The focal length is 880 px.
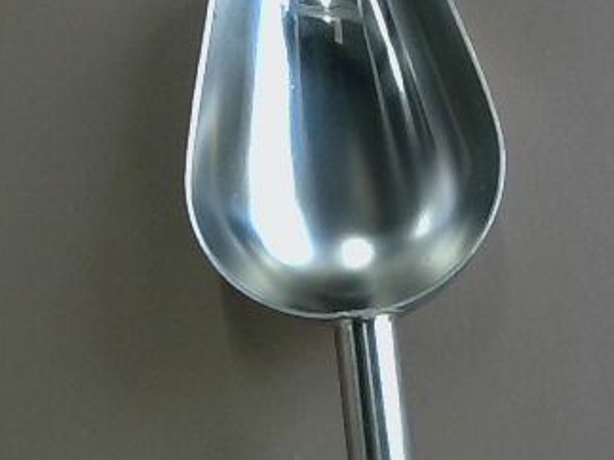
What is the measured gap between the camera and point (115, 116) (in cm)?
30.7

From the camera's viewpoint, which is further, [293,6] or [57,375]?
[57,375]

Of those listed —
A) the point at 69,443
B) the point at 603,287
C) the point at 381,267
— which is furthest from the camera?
the point at 69,443

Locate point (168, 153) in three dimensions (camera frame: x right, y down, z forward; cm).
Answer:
(-4.7, -2.6, 30.3)

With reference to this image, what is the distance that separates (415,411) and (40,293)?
5.12 inches

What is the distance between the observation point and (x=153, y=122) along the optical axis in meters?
0.305

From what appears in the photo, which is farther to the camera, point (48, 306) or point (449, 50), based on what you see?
point (48, 306)

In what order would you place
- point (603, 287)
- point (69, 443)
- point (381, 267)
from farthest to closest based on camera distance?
point (69, 443)
point (603, 287)
point (381, 267)

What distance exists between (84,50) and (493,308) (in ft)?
0.547

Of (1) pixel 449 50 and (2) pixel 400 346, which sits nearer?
(1) pixel 449 50

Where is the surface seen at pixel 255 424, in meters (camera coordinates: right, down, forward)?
(-0.016, 0.062, 0.287)

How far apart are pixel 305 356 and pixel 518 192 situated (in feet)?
0.285

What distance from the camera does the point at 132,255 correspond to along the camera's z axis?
0.300m

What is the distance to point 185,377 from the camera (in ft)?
0.960

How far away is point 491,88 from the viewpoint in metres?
0.288

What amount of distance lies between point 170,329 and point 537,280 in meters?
0.120

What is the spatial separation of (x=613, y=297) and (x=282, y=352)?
0.107 meters

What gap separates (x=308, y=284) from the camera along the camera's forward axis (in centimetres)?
24.8

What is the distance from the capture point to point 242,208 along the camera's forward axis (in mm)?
253

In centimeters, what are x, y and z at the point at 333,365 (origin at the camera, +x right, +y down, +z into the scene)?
(0.9, 4.3, 28.6)

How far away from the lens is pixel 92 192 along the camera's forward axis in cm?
30.5

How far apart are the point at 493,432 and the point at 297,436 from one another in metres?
0.061

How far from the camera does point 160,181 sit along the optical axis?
0.302 m
